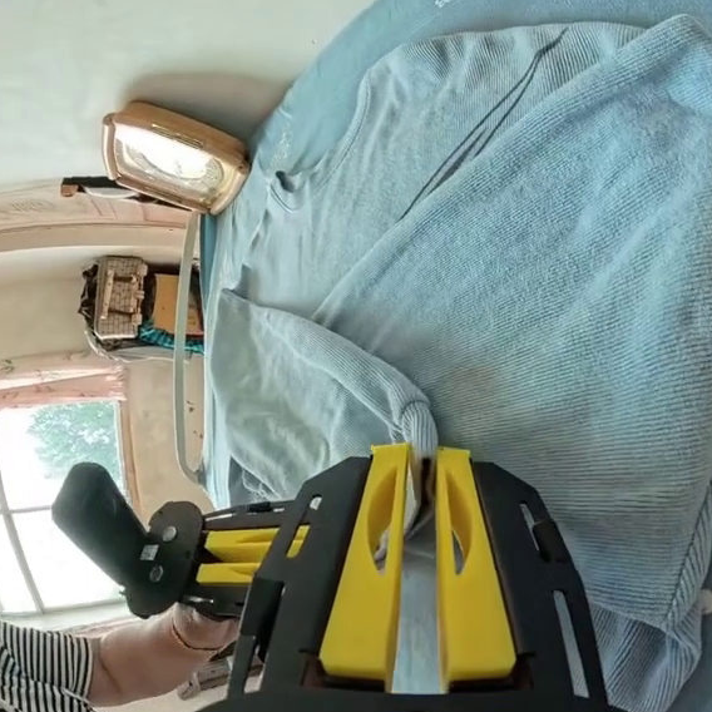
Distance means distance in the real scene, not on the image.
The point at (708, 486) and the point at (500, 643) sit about 11 centimeters from each other.
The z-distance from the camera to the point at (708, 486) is 8 centimeters.
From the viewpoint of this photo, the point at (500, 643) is 5 centimeters away.
